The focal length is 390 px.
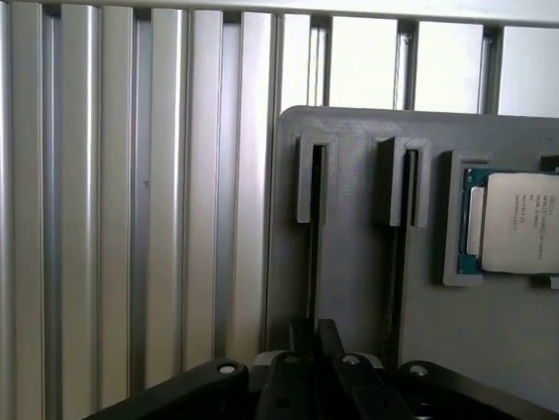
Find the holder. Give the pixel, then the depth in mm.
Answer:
(350,304), 176 mm

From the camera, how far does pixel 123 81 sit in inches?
7.03

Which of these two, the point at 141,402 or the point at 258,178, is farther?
the point at 258,178

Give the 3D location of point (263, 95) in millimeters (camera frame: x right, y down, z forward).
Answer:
(-7, -52, 180)

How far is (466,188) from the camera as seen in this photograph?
16.3 cm

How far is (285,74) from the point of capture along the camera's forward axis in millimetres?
179

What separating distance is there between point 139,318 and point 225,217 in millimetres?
64

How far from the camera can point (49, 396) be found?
0.602 feet

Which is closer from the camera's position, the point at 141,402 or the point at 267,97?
the point at 141,402

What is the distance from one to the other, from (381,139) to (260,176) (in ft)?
0.186

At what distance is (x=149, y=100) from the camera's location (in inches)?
7.12

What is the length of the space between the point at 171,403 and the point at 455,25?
7.49 inches

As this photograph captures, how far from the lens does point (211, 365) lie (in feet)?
0.332

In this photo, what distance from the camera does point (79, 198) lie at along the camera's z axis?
180mm

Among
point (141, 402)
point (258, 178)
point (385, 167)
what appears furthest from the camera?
point (258, 178)

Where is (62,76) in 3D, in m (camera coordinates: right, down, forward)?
(-0.099, -0.061, 0.178)

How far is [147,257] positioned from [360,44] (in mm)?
139

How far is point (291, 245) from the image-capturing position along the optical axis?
178 millimetres

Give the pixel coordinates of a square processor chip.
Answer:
(523, 221)

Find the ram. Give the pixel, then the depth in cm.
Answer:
(314, 265), 16.9 cm
